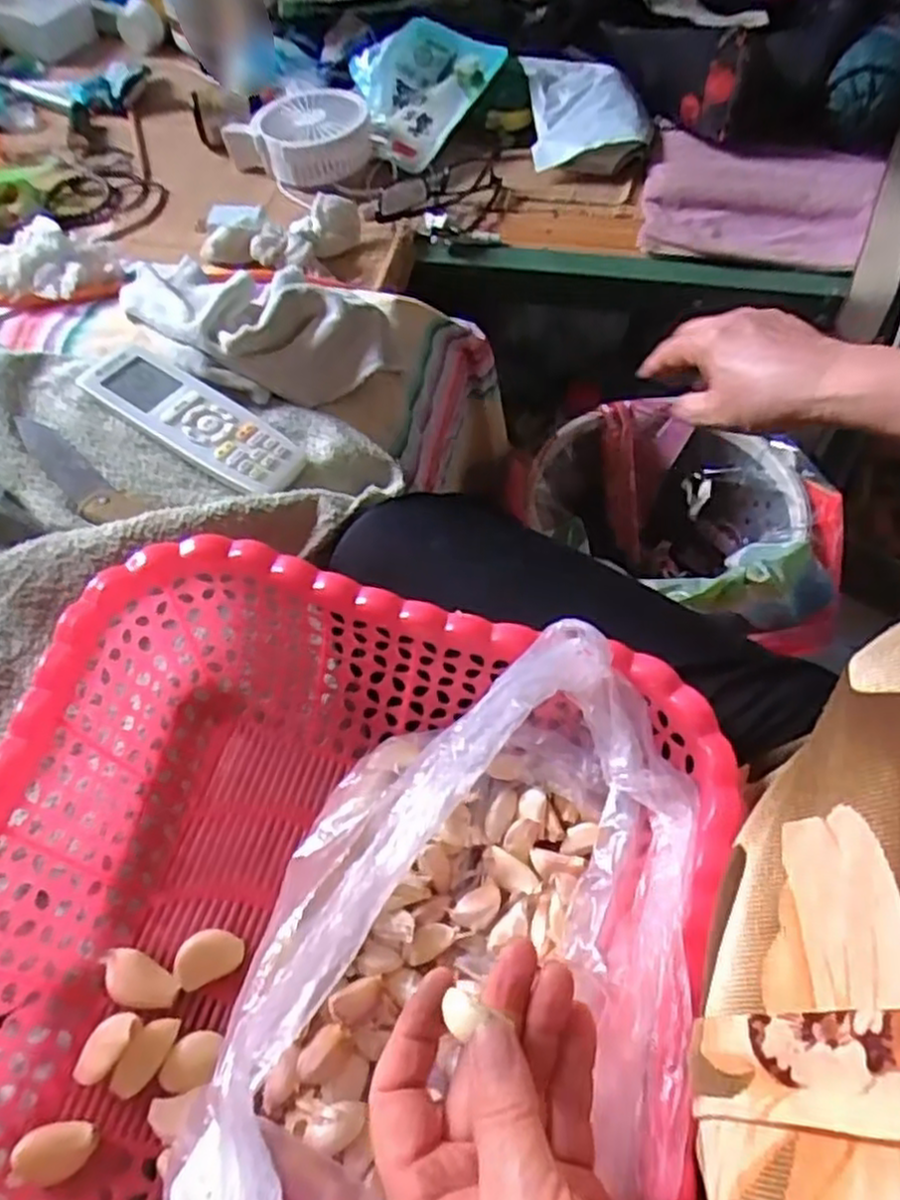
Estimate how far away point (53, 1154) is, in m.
0.30
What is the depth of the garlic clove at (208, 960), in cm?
34.4
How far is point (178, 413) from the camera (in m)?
0.49
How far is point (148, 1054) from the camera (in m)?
0.32
